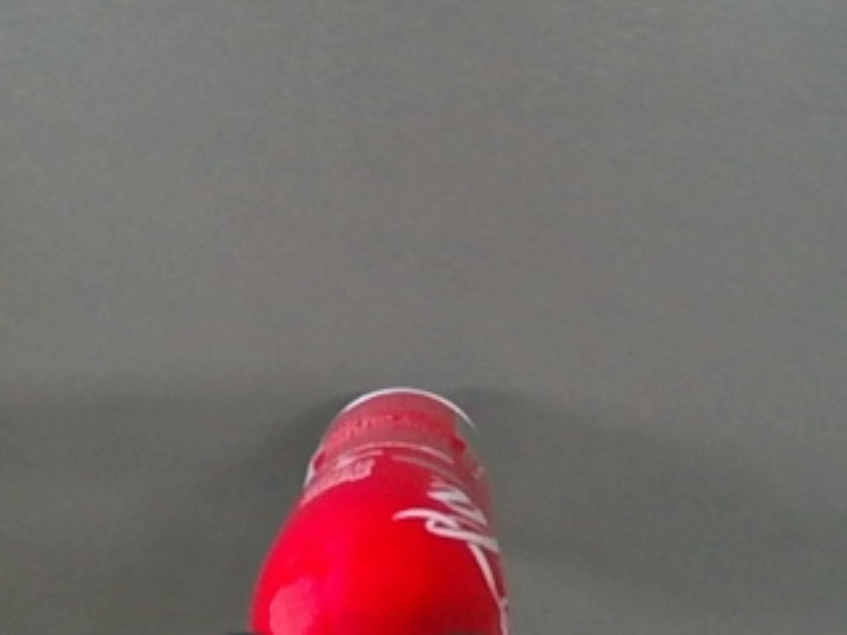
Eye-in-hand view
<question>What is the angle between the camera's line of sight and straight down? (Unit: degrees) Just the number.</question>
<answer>9</answer>
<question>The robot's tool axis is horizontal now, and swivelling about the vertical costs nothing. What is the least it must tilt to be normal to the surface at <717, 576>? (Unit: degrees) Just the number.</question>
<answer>90</answer>
